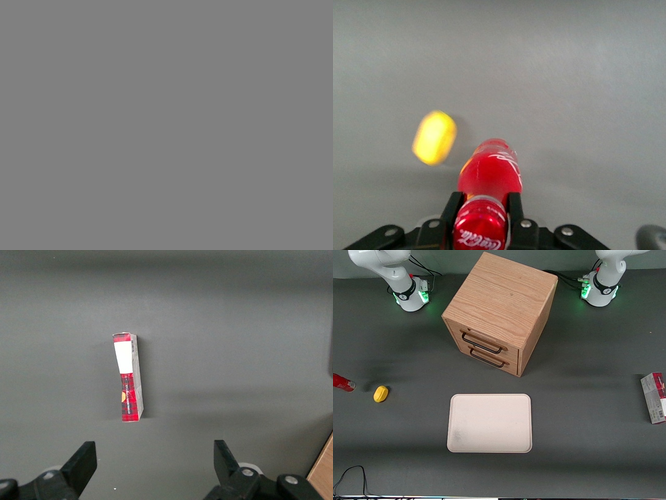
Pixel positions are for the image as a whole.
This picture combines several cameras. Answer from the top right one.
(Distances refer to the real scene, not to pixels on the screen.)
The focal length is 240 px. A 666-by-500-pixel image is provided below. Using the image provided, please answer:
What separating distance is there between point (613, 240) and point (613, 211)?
48mm

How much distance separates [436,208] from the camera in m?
0.394

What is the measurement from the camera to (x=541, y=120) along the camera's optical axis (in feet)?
1.238

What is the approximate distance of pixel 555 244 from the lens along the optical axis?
0.333 feet

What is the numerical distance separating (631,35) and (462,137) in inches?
12.13

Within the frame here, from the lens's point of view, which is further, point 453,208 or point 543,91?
point 543,91

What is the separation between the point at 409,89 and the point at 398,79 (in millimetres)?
24

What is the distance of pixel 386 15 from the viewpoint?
0.380 meters

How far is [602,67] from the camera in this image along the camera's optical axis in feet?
1.208

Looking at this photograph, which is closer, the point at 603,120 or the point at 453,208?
the point at 453,208

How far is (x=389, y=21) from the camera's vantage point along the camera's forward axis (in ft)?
1.247

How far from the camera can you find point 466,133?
0.384 metres

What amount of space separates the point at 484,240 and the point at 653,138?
368mm

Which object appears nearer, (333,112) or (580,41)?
(580,41)

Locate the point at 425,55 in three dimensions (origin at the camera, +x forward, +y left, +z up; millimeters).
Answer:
(380, 119, 112)

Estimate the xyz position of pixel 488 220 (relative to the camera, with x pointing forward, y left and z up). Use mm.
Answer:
(100, 5, -41)

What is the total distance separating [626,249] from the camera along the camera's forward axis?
0.383m
